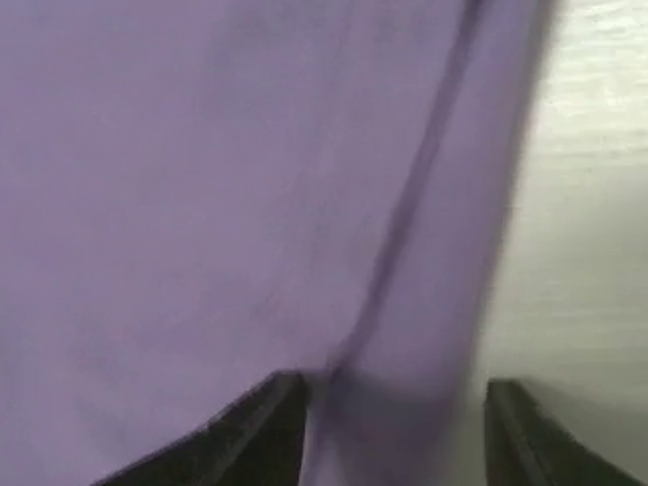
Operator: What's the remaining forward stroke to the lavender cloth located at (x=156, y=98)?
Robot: ~58 millimetres.
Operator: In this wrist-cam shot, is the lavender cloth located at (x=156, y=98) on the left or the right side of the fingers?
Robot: Left.
